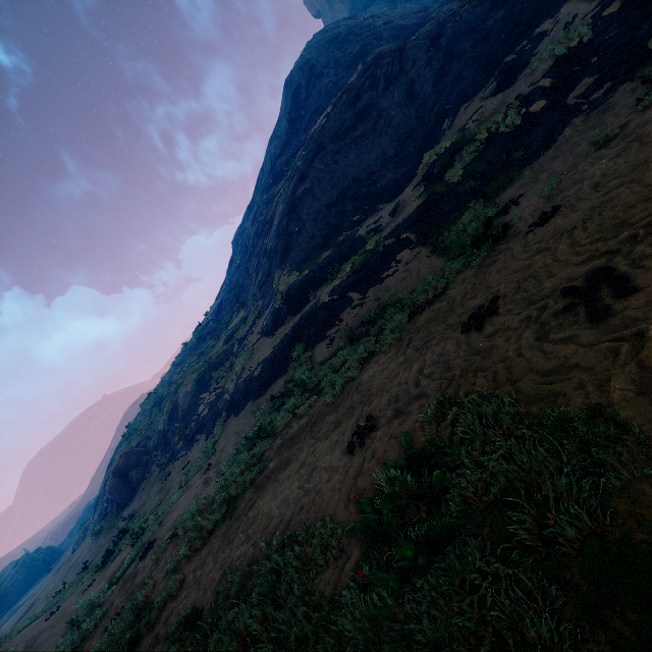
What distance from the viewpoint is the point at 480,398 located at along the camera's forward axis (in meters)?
3.58

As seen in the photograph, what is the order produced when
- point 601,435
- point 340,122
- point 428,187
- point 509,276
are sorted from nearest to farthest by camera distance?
1. point 601,435
2. point 509,276
3. point 428,187
4. point 340,122

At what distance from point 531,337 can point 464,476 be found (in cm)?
183

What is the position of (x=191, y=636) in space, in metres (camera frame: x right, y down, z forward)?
(-1.77, 4.07, 4.28)

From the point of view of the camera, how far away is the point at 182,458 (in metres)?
19.3

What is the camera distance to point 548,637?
1.67 metres

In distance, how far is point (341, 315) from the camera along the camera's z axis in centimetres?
1260

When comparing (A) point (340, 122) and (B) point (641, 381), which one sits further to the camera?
(A) point (340, 122)

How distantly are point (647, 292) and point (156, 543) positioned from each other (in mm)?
12742

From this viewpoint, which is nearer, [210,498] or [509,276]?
[509,276]

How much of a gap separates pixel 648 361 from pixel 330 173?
2019 centimetres

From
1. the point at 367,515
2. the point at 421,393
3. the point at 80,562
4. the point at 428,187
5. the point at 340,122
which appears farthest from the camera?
the point at 80,562

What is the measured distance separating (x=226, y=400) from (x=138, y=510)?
8.71 m

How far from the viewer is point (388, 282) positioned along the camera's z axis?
37.6 feet

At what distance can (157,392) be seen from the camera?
34.1 m

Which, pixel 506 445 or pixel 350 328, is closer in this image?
pixel 506 445

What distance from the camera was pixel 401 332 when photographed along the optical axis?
7535mm

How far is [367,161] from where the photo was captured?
62.5 feet

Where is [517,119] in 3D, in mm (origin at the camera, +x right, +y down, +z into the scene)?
(6129, -6620, 10461)

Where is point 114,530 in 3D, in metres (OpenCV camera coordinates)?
(-13.12, 12.68, 20.23)

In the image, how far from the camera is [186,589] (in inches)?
221

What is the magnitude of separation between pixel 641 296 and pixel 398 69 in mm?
21388

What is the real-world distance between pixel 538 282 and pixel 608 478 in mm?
3218
